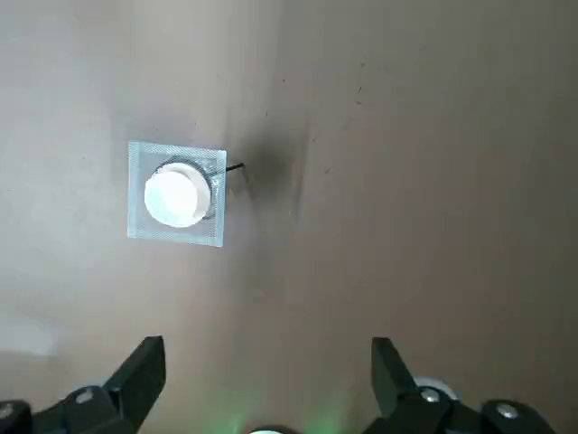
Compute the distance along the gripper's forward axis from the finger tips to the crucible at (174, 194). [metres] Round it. 0.28 metres
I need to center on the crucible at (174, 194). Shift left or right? left
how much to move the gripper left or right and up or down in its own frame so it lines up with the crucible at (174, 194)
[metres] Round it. left by 0.14 metres; up by 0.05 metres
